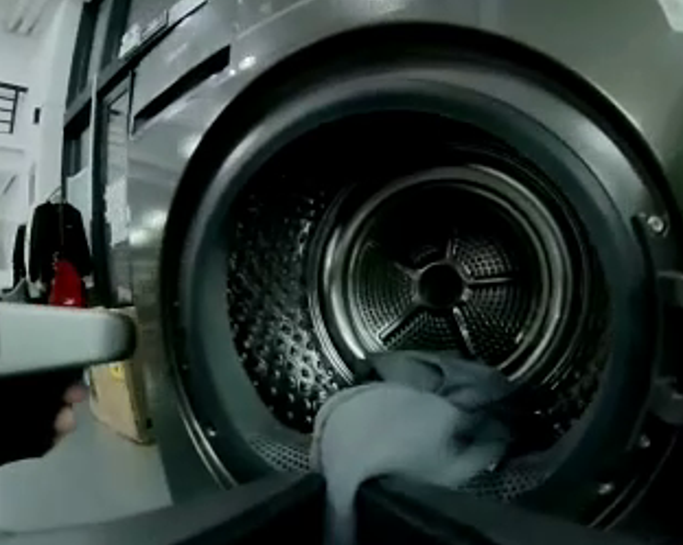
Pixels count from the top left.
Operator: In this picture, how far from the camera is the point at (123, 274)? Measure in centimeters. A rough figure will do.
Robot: Looking through the camera, the point at (123, 274) is about 247 centimeters away.
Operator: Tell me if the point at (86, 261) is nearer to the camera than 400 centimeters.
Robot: yes
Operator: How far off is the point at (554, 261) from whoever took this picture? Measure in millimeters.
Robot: The point at (554, 261) sits 565 millimeters from the camera.
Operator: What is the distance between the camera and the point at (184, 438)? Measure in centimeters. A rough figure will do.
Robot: Seen from the camera, the point at (184, 438) lies at a depth of 33 centimeters.
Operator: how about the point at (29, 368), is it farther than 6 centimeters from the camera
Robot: yes
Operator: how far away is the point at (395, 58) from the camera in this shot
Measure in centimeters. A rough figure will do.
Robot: In this image, the depth of the point at (395, 58) is roughly 23 centimeters.
